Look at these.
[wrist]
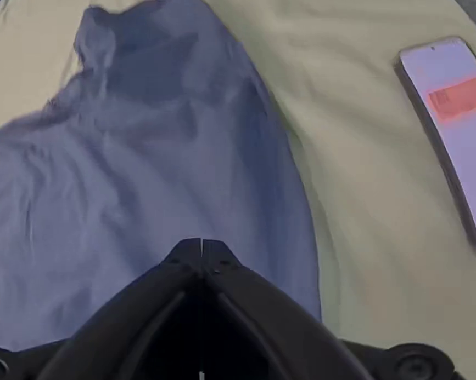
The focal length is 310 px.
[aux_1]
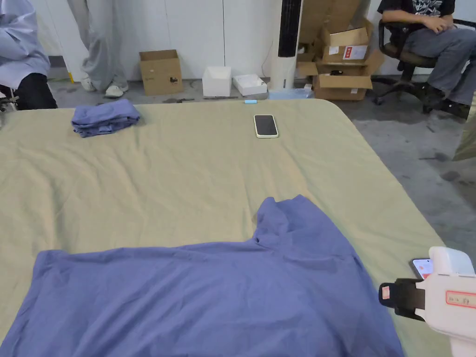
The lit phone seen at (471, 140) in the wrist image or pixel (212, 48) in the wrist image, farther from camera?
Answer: pixel (212, 48) in the wrist image
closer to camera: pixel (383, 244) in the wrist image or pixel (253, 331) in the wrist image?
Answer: pixel (253, 331) in the wrist image
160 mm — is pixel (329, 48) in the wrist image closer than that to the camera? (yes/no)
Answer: no
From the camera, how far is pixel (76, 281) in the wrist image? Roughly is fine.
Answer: approximately 237 mm
